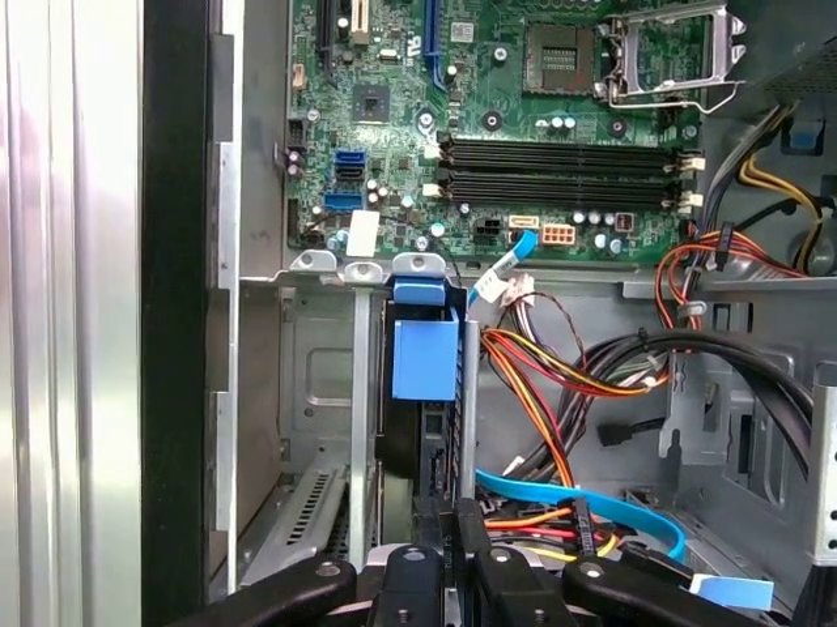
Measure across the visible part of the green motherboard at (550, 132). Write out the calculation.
True size ≈ 24.2 cm
Opposite edges: (288, 132), (699, 132)
Apparent size = 699 - 288 = 411 px
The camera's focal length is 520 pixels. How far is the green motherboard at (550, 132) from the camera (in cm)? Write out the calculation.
Distance from the camera = focal length * true size / apparent size = 520 * 24.2 / 411 = 30.6 cm
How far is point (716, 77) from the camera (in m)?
0.283
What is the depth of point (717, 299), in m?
0.286
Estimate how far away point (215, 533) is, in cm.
16.1
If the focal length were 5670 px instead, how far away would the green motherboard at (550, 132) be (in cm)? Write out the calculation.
Distance from the camera = focal length * true size / apparent size = 5670 * 24.2 / 411 = 333.9 cm
